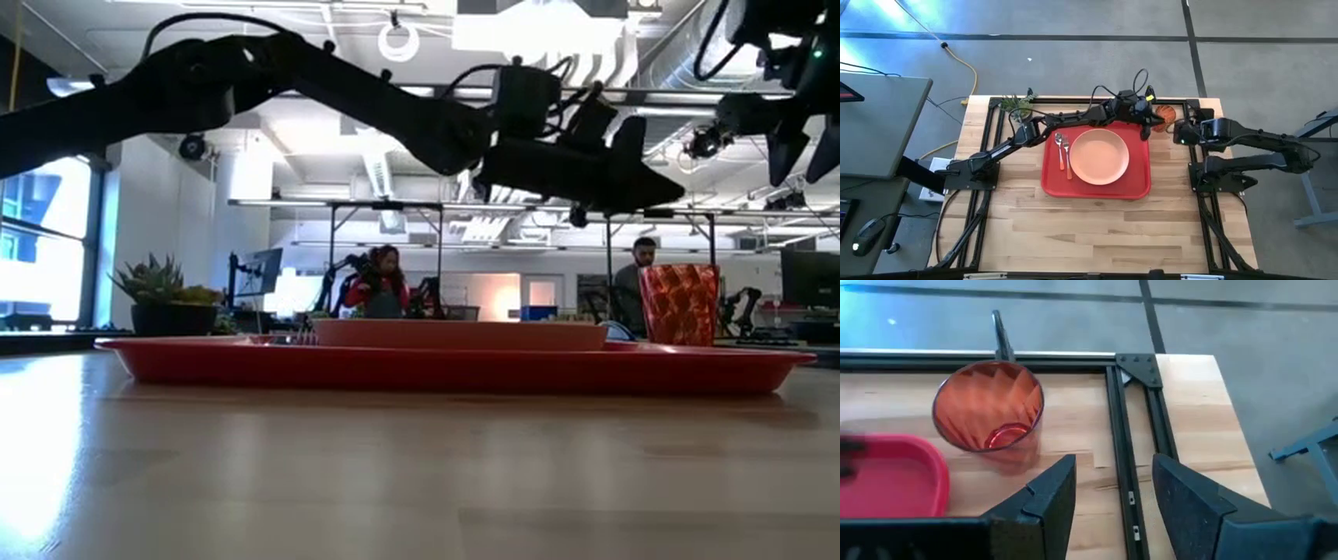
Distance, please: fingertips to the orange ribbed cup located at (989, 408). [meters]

0.20

